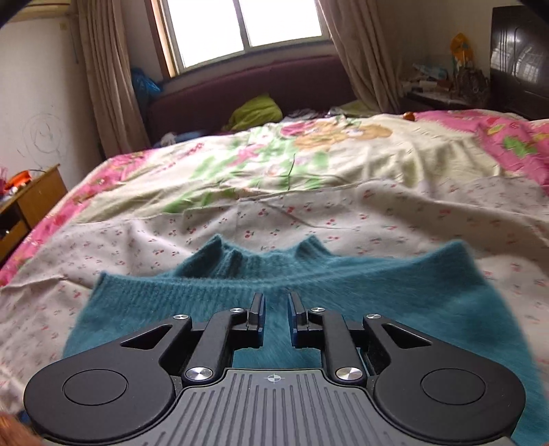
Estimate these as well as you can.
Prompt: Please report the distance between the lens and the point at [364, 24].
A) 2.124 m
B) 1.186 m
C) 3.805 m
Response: B

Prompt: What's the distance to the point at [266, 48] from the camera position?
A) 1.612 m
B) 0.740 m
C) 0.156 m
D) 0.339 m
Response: A

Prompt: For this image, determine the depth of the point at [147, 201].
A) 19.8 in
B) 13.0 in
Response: A

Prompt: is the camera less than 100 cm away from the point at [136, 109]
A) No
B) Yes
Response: A

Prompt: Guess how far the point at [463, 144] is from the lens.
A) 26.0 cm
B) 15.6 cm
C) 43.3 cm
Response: C

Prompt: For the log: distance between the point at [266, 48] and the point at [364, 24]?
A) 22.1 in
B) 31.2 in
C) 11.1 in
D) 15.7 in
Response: B

